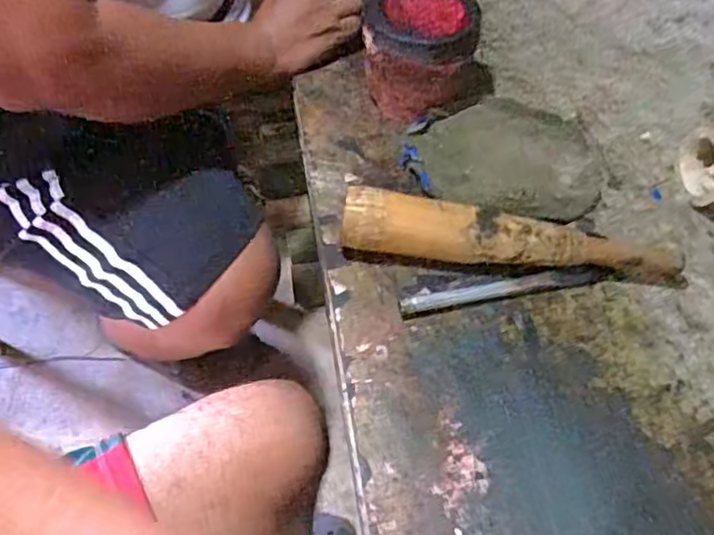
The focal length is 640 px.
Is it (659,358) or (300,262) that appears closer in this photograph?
(659,358)

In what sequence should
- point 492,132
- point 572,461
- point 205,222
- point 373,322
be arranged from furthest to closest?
point 205,222
point 492,132
point 373,322
point 572,461

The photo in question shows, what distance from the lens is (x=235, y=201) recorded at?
69.8 cm

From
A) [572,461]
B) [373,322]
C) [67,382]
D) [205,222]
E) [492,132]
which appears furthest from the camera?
[67,382]

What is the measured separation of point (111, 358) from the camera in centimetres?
104.7

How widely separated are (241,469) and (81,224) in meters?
0.30

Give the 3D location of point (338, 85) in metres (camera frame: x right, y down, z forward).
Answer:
(-0.018, -0.180, 0.638)

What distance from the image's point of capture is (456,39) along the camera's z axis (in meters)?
0.59

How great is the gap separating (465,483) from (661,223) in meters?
0.32

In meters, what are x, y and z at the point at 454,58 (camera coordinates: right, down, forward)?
(0.091, -0.195, 0.603)

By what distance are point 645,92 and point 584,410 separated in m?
0.39

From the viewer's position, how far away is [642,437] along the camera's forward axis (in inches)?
18.20

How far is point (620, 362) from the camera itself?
49.7 centimetres

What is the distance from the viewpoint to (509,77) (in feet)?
2.25

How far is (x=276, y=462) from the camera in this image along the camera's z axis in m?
0.47

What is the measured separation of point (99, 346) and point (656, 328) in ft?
2.77

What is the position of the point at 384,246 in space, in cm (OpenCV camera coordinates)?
(2.2, -1.7, 51.9)

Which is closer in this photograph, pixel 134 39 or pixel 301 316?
pixel 134 39

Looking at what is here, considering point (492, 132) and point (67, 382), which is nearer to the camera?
point (492, 132)

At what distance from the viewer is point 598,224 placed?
575mm

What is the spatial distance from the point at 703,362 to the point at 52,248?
58.1 cm

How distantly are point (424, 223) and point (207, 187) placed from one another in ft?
0.90

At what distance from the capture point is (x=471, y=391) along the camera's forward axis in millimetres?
473
